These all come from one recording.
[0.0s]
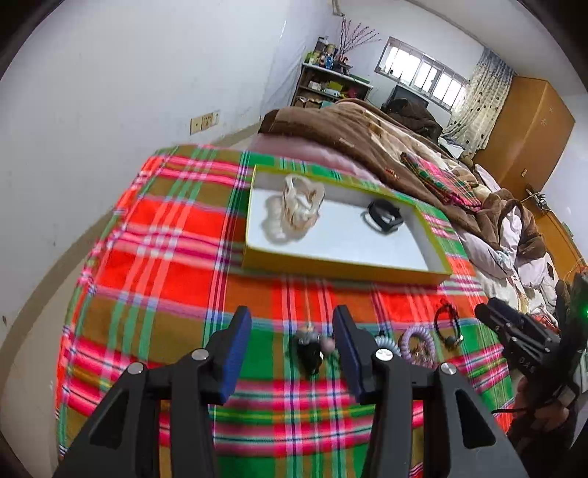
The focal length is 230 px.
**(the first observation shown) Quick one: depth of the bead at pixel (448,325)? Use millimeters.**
235 millimetres.

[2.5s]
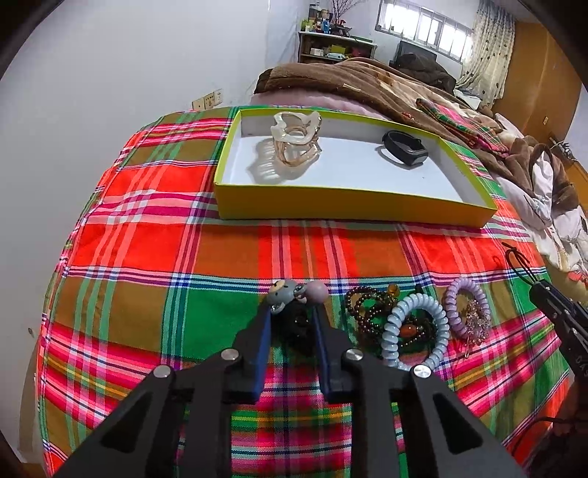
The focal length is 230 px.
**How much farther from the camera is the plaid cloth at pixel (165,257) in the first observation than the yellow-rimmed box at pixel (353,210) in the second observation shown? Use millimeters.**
32 millimetres.

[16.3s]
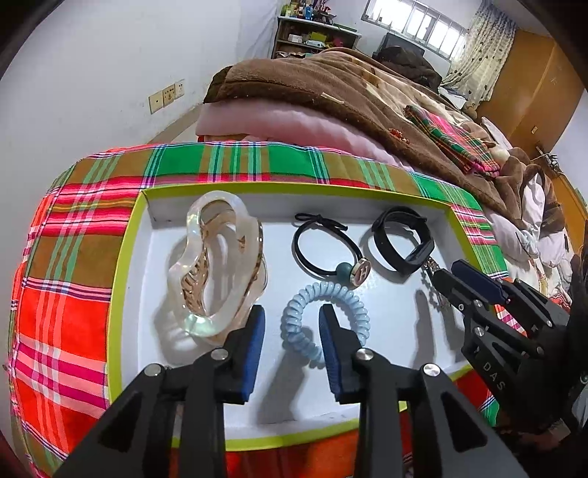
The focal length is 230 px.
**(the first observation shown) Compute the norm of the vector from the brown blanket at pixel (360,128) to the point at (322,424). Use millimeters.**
786 millimetres.

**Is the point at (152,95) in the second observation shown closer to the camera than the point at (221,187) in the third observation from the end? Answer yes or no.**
No.

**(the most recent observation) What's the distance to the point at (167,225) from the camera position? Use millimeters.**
153 millimetres.

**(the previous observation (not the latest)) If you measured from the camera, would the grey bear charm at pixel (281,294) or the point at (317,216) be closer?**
The grey bear charm at pixel (281,294).

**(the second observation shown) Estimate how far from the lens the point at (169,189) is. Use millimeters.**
177 millimetres.

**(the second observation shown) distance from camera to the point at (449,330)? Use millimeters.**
123 millimetres.

